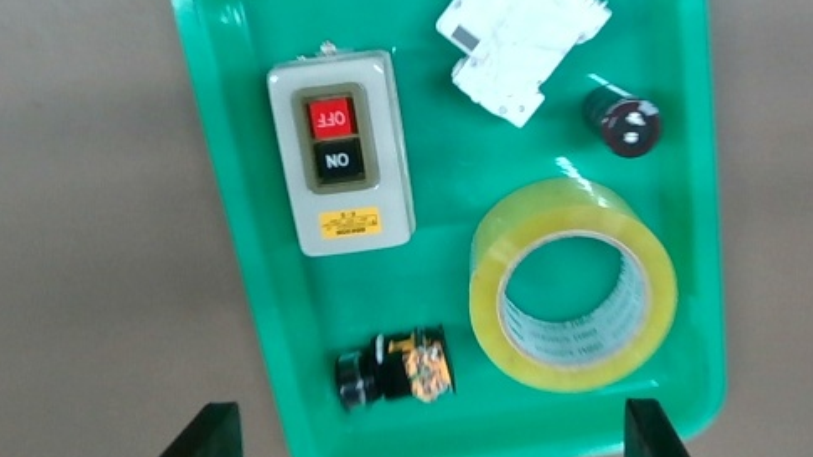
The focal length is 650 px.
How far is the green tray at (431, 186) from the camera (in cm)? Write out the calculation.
True size ≈ 26.1 cm
Edges: (228, 218), (713, 143)
Size in the image = √((713 − 228)² + (218 − 143)²) = 491 px
Depth = focal length × true size / size in the image = 650 × 26.1 / 491 = 34.6 cm
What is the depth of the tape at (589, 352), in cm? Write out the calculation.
True size ≈ 11.7 cm
Edges: (573, 179), (573, 390)
Size in the image = 390 − 179 = 211 px
Depth = focal length × true size / size in the image = 650 × 11.7 / 211 = 36.0 cm
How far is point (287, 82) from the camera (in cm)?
30.5
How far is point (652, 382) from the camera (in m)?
0.413
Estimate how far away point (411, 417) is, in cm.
41.3
